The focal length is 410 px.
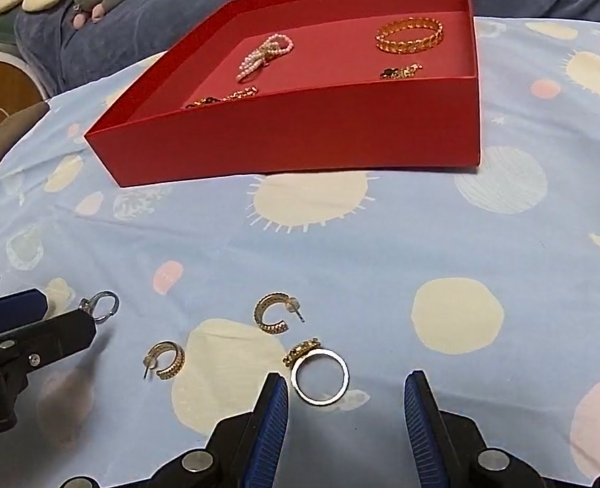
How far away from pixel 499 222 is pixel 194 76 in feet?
0.963

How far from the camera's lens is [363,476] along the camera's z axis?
4.51 inches

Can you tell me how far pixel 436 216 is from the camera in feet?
0.578

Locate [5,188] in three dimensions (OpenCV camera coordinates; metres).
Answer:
(-0.324, -0.066, 0.367)

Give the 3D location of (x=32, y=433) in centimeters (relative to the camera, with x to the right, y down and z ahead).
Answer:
(-13.8, 9.0, 16.0)

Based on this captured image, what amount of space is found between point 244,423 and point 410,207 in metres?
0.125

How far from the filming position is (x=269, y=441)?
3.75 inches

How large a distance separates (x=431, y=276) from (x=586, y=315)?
0.063m

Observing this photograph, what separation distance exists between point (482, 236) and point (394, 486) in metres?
0.106

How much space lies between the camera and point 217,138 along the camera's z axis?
0.217 metres

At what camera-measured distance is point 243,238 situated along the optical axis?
20.1cm

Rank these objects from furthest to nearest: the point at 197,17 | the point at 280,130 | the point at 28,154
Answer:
1. the point at 197,17
2. the point at 28,154
3. the point at 280,130

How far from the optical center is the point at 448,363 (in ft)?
0.432

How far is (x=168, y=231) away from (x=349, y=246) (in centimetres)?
10.5

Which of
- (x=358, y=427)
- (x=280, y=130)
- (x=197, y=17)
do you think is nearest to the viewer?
(x=358, y=427)

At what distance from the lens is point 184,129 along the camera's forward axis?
0.218m

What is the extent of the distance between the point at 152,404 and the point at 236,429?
0.079m

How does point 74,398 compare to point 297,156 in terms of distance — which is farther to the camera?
point 297,156

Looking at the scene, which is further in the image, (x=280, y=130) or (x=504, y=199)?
(x=280, y=130)

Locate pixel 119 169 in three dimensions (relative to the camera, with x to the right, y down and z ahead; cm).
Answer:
(-12.3, -5.2, 26.0)

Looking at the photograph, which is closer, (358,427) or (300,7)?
(358,427)

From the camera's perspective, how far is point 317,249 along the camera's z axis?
183mm

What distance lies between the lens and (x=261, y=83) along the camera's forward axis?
1.037ft
